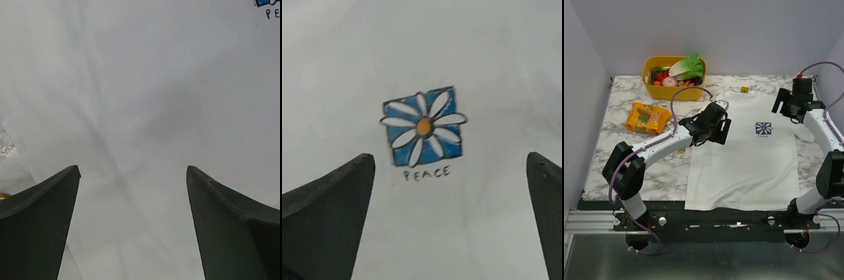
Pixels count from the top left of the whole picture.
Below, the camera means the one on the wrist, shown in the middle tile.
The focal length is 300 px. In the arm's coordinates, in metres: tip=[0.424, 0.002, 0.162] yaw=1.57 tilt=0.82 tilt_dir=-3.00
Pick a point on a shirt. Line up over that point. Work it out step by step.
Shirt: pixel (450, 157)
Spot straight below the gripper: (476, 131)
Error right in the picture ≈ -0.026 m
Error up in the picture ≈ -0.026 m
Picture right, in the arm's axes = (cos(yaw), sin(yaw)) = (cos(1.57), sin(1.57)) = (0.001, 1.000)
Picture up, in the arm's axes = (-sin(yaw), cos(yaw)) = (-1.000, 0.001)
Move = error right * picture right + error up * picture up = -0.026 * (0.001, 1.000) + (-0.026) * (-1.000, 0.001) = (0.026, -0.026) m
Target = tip + move = (0.424, 0.002) + (0.026, -0.026) = (0.450, -0.024) m
Distance to move = sqrt(0.026^2 + (-0.026)^2) = 0.037 m
Lined up to begin with (within 0.02 m)? 0.037 >= 0.02, so no
